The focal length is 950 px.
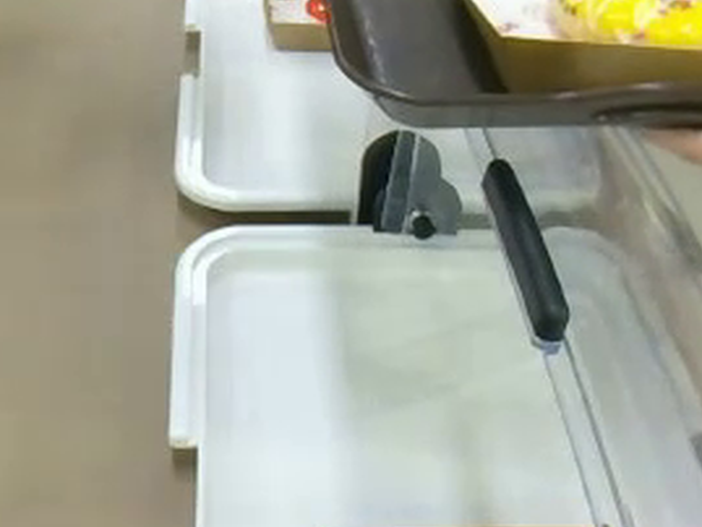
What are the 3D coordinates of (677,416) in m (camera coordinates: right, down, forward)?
(0.117, 0.051, 0.321)

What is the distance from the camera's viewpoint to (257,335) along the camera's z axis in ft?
1.849

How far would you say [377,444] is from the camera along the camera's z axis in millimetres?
507

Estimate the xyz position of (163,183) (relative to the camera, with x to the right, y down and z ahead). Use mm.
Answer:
(-137, -60, 689)

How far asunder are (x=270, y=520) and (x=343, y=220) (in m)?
0.261

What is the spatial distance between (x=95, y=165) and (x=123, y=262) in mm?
125

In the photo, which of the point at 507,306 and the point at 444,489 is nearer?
the point at 444,489

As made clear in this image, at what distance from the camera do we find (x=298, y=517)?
18.36 inches

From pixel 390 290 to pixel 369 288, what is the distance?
0.53 inches

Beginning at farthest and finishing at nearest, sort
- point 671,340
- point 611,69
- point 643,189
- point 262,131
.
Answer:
point 262,131
point 643,189
point 611,69
point 671,340

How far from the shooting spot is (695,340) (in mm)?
359

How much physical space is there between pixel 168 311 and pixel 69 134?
0.234 metres

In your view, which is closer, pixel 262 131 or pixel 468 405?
pixel 468 405

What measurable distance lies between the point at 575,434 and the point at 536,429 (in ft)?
0.783

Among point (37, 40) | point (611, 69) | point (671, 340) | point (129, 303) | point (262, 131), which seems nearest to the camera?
point (671, 340)

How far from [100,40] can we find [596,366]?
681 mm

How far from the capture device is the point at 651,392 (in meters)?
0.320

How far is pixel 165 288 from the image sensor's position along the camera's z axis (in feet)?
1.977

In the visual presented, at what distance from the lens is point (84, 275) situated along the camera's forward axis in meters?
0.606

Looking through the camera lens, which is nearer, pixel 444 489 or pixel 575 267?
pixel 575 267

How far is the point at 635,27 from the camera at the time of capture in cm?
39.7

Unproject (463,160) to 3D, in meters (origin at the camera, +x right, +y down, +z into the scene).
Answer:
(0.085, -0.078, 0.704)

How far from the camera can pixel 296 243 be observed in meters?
0.607
